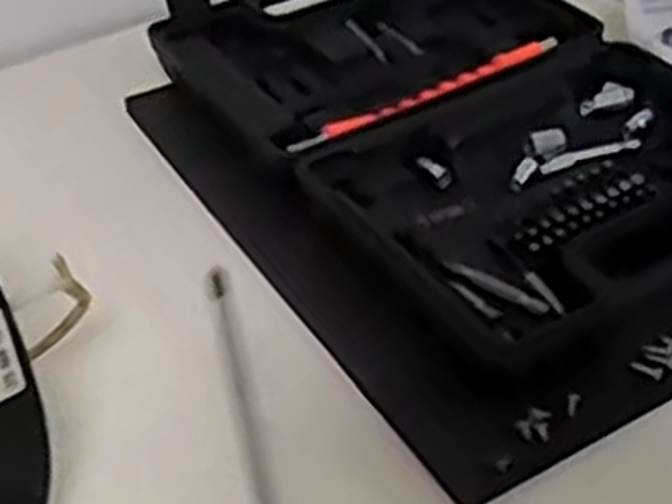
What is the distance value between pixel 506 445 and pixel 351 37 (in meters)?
0.30

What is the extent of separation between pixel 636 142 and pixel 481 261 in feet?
0.45

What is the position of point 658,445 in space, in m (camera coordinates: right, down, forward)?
(0.127, 0.076, 0.432)

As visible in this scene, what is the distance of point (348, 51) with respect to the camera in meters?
0.63

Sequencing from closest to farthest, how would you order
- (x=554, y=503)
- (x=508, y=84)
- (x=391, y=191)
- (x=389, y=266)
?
(x=554, y=503) < (x=389, y=266) < (x=391, y=191) < (x=508, y=84)

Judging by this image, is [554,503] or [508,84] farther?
[508,84]

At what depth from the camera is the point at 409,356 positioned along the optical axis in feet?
1.53

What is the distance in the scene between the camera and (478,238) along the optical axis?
1.576 ft

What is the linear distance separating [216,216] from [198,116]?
3.14 inches

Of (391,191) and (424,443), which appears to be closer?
(424,443)

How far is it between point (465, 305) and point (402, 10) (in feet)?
0.92

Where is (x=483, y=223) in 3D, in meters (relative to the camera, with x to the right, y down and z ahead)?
(0.066, -0.013, 0.490)

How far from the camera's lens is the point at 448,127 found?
54.6 centimetres

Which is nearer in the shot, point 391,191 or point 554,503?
point 554,503

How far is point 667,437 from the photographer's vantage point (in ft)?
1.43

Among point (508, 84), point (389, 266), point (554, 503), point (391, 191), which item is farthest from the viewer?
point (508, 84)

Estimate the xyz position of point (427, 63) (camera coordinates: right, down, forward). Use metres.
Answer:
(0.053, -0.107, 0.628)

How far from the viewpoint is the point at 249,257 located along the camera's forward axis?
53.6 cm

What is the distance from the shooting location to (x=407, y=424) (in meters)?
0.44

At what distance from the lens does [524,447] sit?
0.42m

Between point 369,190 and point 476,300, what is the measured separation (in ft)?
0.31

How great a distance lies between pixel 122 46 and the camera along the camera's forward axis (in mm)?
673

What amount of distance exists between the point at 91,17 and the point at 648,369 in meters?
0.43
